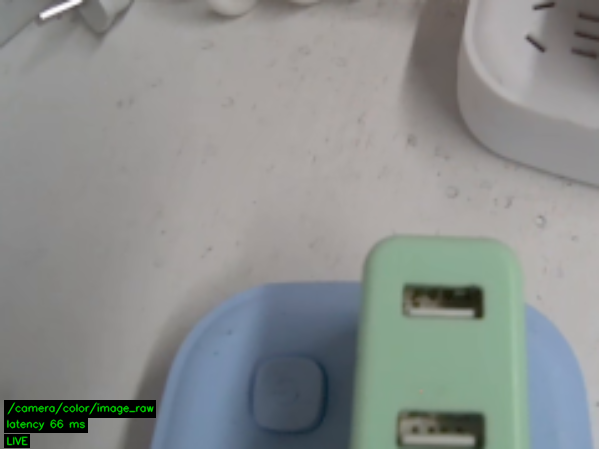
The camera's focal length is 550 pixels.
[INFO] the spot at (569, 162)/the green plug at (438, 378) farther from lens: the spot at (569, 162)
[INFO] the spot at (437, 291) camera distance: 8.2 centimetres
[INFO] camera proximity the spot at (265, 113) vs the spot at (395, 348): the spot at (395, 348)
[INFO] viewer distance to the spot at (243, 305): 13.8 centimetres
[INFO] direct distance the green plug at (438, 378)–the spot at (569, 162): 10.6 centimetres
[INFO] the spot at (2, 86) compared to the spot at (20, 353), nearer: the spot at (20, 353)
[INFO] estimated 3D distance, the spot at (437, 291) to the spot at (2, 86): 18.4 centimetres
